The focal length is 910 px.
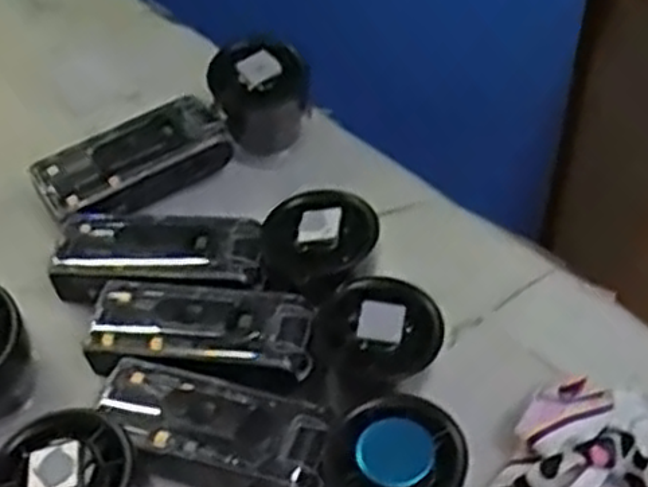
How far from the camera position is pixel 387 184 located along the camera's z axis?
1.843 feet

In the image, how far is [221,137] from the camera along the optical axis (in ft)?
1.80

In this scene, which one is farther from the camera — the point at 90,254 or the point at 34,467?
the point at 90,254

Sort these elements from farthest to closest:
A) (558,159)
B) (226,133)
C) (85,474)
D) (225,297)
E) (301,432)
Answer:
(558,159) → (226,133) → (225,297) → (301,432) → (85,474)

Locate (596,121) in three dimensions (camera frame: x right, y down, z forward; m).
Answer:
(0.381, -0.170, 1.271)

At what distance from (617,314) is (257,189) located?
9.11 inches

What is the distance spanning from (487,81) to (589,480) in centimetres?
108.7

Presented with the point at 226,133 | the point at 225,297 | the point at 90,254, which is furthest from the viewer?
the point at 226,133

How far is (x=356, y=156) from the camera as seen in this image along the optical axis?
1.916 ft

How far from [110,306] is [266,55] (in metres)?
0.18

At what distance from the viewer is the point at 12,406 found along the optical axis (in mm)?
442

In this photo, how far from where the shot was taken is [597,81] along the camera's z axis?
1221 mm

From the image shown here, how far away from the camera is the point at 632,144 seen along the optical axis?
1289 millimetres

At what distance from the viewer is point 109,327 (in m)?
0.46

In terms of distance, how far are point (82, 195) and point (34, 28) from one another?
0.585ft

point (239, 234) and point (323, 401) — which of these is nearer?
point (323, 401)

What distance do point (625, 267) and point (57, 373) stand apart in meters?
0.75

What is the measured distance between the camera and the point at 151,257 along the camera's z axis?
489mm

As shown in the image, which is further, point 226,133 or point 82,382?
point 226,133

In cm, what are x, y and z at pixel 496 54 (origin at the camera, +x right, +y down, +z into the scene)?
(26.1, -28.5, 138.1)

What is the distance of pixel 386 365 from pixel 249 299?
0.08m

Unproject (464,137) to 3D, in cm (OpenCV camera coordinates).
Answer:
(22.6, -17.0, 146.8)

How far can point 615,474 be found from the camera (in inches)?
15.29
